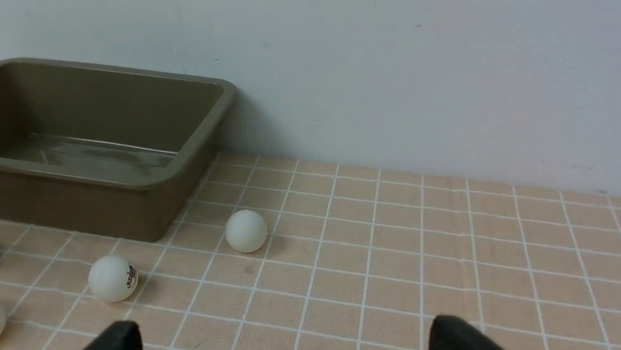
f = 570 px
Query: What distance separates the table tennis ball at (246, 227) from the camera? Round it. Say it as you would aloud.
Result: Fifty-two centimetres.
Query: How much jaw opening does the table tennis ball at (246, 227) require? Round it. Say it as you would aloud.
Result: Four centimetres.
